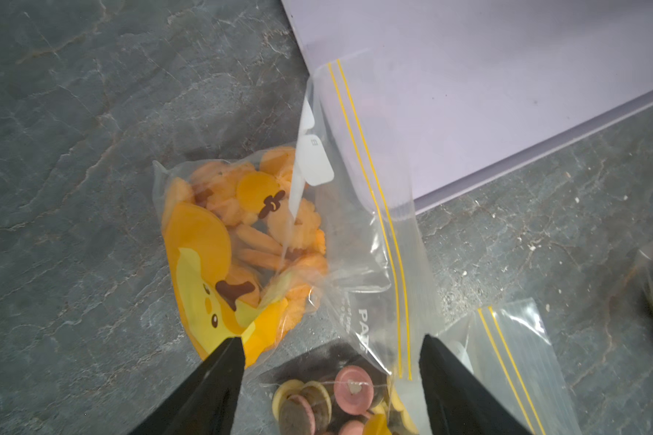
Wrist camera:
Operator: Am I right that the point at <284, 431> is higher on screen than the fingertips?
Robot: no
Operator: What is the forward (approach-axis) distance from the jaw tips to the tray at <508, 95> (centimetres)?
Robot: 18.8
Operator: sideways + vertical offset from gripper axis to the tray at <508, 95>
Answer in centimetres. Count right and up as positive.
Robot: +16.7, +7.7
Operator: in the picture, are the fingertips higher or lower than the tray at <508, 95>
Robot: lower
